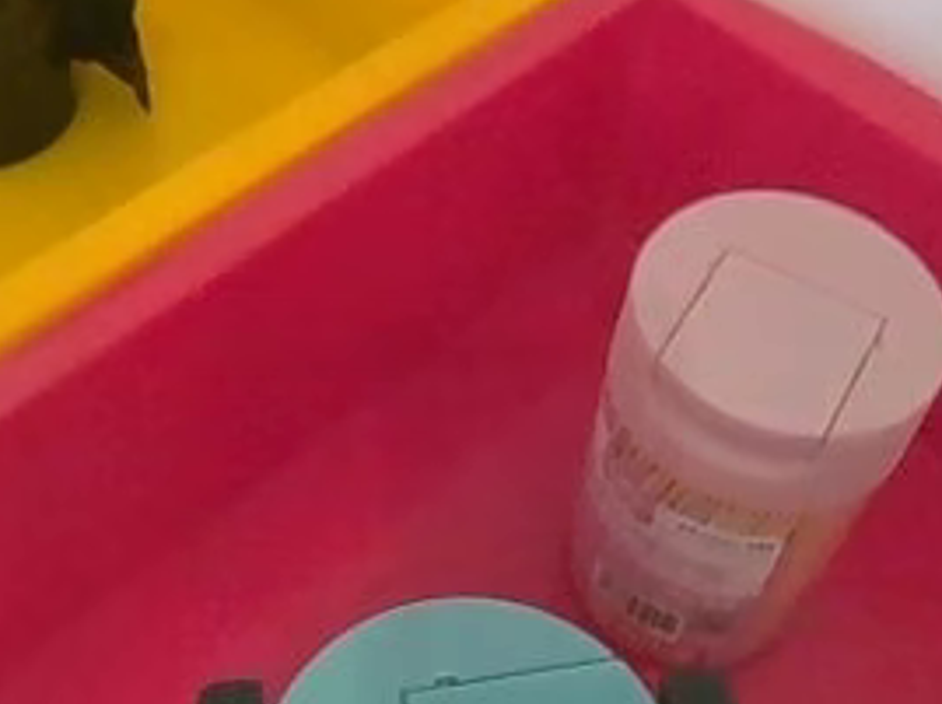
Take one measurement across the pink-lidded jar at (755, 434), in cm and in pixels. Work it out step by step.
Physical size ~ 4.5 cm
Opposite edges: (606, 385), (885, 478)
Size in the image = sqrt((885 - 606)**2 + (478 - 385)**2) = 294 px
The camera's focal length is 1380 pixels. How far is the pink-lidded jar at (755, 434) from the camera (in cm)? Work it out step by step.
Depth = focal length * physical size / size in the image = 1380 * 4.5 / 294 = 21.1 cm
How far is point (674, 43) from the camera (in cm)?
28.0
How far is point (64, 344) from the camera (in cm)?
21.4
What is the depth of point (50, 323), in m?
0.216
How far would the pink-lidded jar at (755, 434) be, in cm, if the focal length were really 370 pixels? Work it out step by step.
Depth = focal length * physical size / size in the image = 370 * 4.5 / 294 = 5.7 cm
